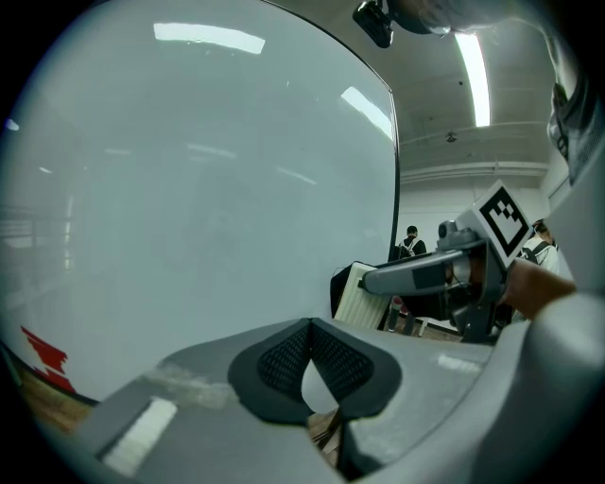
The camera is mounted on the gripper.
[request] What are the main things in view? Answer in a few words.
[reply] Whiteboard, gripper jaws, black-and-white square marker, ceiling light, people
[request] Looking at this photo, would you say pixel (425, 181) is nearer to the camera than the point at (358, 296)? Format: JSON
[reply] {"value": false}
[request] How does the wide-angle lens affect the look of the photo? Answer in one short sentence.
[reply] The view is curved and bulging, with dark corners around the edge.
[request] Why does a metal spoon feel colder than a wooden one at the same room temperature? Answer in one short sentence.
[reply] Metal conducts heat away from your hand faster than wood does.
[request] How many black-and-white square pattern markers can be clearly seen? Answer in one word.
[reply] One
